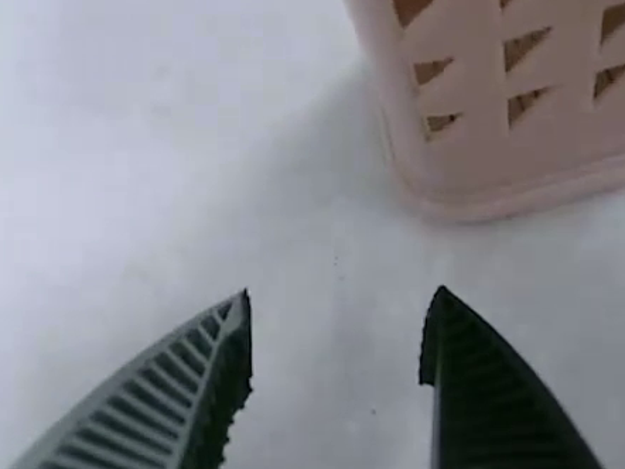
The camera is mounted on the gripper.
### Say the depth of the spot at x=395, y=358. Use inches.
5.8 in

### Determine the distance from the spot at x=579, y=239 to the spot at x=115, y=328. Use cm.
11.9 cm

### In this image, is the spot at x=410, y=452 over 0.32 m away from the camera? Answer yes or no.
no

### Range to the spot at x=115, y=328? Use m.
0.174 m

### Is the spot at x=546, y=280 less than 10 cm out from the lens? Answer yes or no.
no

